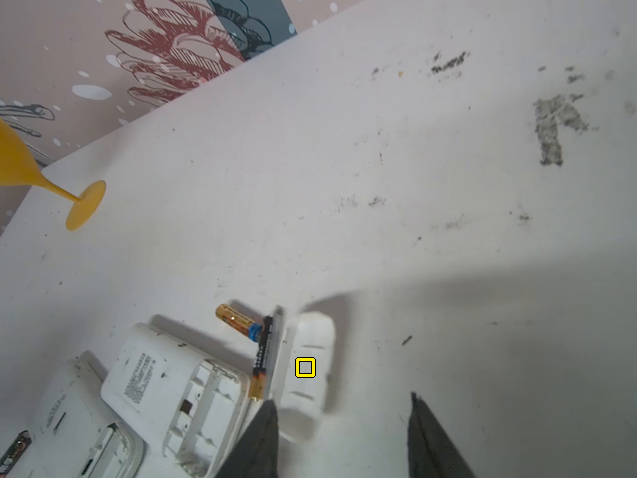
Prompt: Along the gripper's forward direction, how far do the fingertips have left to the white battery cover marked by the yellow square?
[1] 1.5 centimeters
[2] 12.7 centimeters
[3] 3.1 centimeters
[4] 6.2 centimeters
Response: 4

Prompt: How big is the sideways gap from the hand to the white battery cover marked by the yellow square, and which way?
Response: left by 2.0 centimeters

